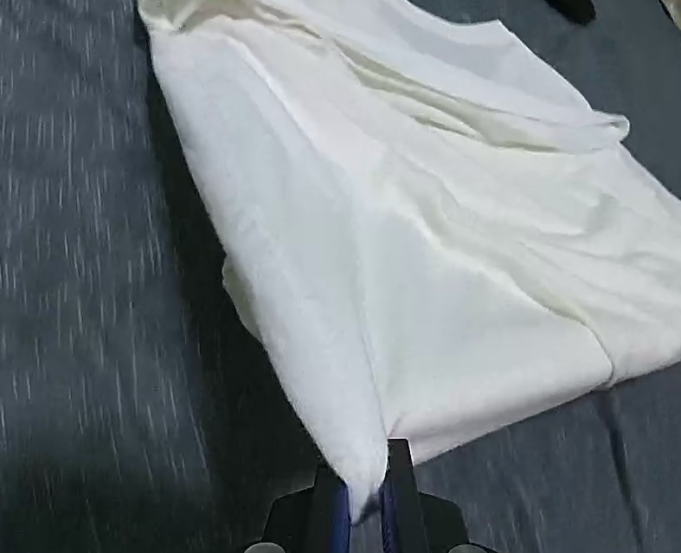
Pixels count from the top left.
point 41,67 distance to camera ... 21.5 centimetres
point 338,429 distance from lens ... 11.6 centimetres
point 215,454 range from camera ... 19.7 centimetres
d(point 22,480, point 559,437) ... 28.9 centimetres
point 148,141 depth ... 23.5 centimetres
point 514,539 depth ... 25.1 centimetres
point 338,429 / point 148,141 distance ... 17.8 centimetres
depth at point 22,480 ... 15.4 centimetres
